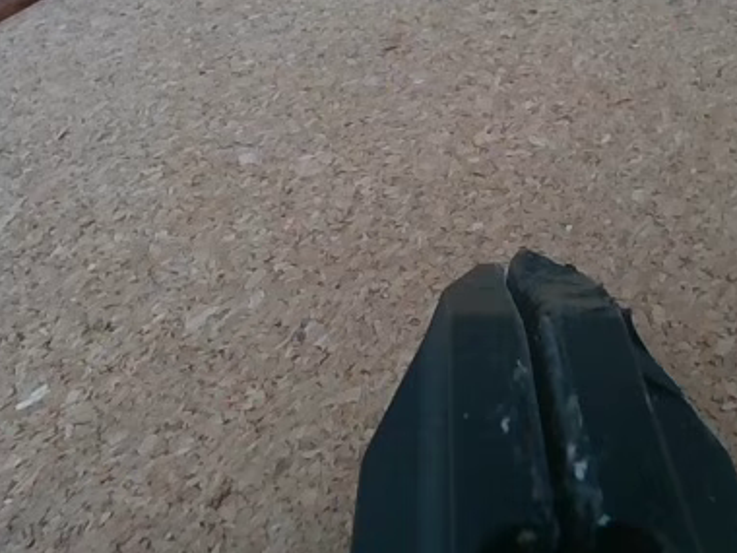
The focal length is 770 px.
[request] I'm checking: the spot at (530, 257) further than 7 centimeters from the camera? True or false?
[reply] True
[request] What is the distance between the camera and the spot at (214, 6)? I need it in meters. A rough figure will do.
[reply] 0.18 meters
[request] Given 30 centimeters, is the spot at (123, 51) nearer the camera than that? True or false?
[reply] True
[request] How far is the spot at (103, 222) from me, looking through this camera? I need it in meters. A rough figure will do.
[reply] 0.14 meters
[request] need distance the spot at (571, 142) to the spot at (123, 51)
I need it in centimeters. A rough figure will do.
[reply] 11 centimeters
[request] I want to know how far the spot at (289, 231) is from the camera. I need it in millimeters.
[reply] 128 millimeters
